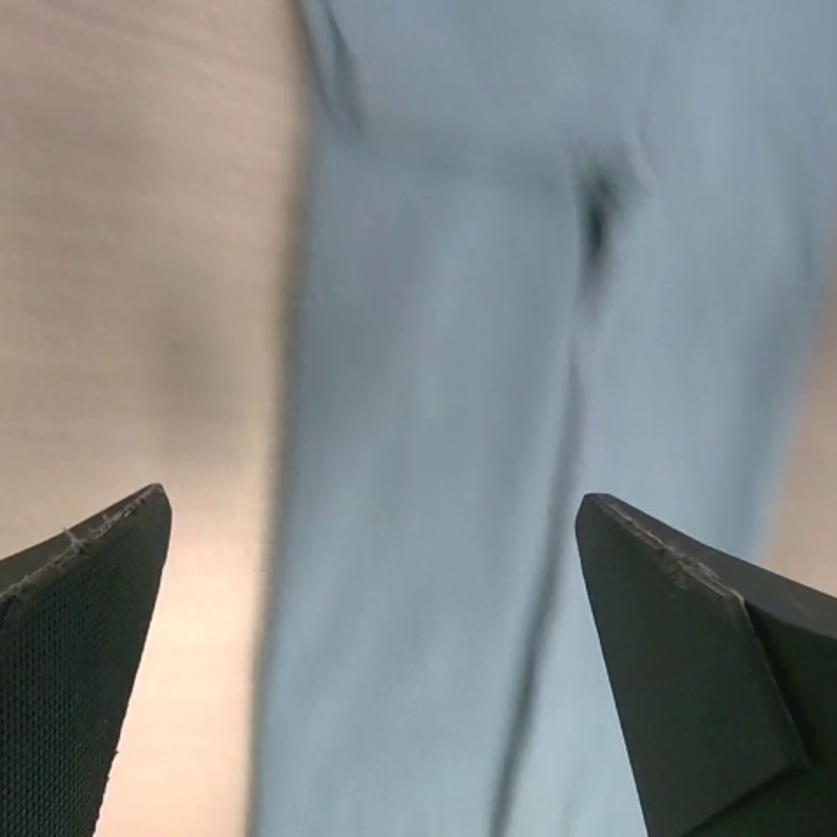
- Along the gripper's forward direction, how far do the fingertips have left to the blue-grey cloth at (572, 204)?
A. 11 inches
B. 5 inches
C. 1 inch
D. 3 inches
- B. 5 inches
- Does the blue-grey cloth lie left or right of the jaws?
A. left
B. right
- B. right
